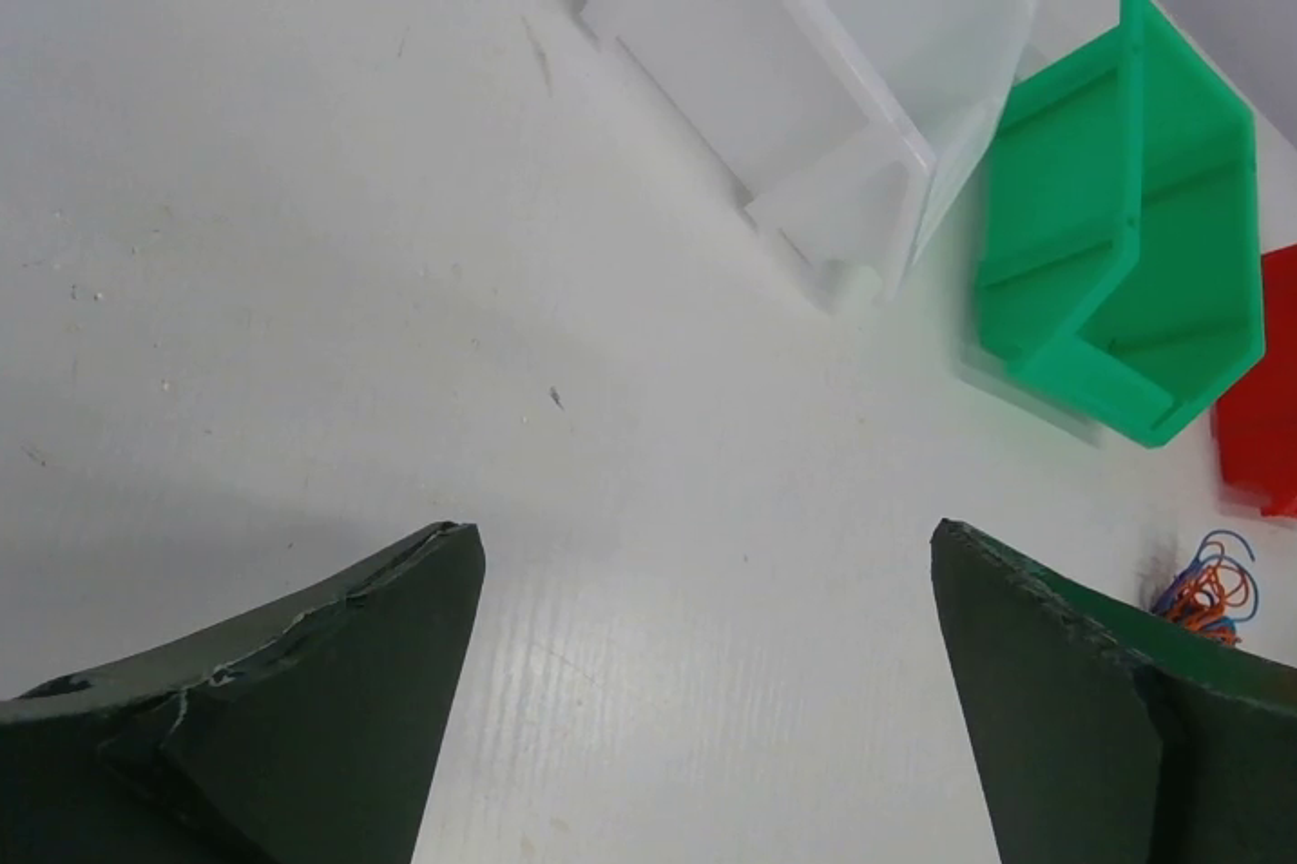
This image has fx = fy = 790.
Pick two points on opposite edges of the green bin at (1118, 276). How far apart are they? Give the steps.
Actual span ~ 13.8 cm
Edge pixels: (988, 231), (1255, 217)
Span in the image = sqrt((1255 - 988)**2 + (231 - 217)**2) = 267 px
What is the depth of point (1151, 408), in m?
0.387
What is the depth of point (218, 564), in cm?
20.2
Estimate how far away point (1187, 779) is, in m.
0.069
